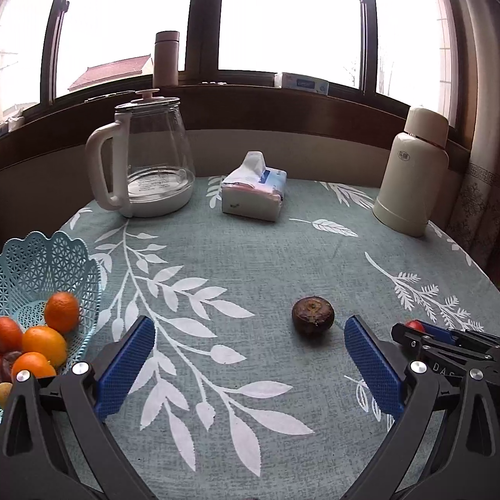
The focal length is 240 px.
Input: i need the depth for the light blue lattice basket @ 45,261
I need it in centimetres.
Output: ~19.8 cm
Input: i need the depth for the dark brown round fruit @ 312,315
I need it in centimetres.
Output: ~19.9 cm
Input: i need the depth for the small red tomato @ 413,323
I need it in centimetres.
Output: ~18.4 cm
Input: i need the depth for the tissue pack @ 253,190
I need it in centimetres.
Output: ~35.2 cm
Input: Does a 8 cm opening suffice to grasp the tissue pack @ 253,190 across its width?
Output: no
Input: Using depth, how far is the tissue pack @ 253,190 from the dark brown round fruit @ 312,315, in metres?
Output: ~0.219 m
